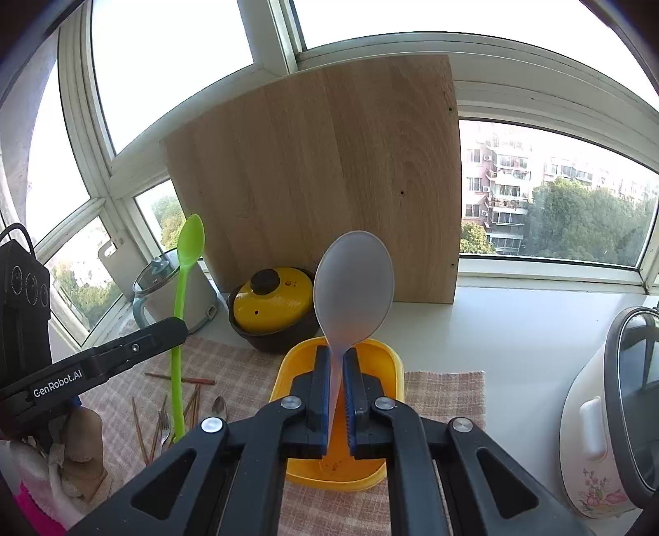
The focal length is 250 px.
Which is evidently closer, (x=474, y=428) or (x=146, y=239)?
(x=474, y=428)

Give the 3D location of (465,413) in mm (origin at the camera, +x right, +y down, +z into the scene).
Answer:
(178, 168, 273)

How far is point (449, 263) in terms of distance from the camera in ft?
1.257

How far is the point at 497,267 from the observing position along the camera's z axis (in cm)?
44.2

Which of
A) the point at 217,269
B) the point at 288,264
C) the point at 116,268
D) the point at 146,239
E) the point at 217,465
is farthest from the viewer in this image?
the point at 146,239

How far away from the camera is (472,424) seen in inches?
2.56

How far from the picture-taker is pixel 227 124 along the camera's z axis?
1.100ft

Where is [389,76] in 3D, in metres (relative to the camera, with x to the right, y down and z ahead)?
(0.075, -0.271, 0.237)

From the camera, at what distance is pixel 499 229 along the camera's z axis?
0.414 metres

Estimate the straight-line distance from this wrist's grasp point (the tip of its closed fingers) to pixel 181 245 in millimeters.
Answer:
135

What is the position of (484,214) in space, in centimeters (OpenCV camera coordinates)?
(29.4, -13.9, 40.7)

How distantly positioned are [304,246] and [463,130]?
0.352 metres

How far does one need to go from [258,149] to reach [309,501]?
1.678ft

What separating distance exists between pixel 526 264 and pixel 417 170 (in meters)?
0.336

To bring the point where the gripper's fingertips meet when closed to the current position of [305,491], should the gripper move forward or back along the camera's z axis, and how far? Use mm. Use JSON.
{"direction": "forward", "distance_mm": 113}

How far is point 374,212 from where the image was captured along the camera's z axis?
0.371m

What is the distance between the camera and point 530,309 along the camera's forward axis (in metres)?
0.367

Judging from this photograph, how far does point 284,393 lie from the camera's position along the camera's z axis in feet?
0.754

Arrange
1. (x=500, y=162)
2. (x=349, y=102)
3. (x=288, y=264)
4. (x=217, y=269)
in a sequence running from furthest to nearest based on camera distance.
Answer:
(x=217, y=269), (x=288, y=264), (x=500, y=162), (x=349, y=102)

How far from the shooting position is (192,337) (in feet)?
1.644

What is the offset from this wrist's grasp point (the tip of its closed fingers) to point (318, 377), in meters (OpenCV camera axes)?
(-0.006, -0.001, -0.035)

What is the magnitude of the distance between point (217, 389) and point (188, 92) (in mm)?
591

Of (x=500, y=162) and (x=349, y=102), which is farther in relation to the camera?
(x=500, y=162)

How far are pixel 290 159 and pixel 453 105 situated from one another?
253 mm

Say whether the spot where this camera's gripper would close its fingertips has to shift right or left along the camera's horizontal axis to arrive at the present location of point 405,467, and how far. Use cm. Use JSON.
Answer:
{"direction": "right", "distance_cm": 1.8}

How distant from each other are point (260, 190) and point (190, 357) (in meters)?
0.360

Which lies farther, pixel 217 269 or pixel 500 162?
pixel 217 269
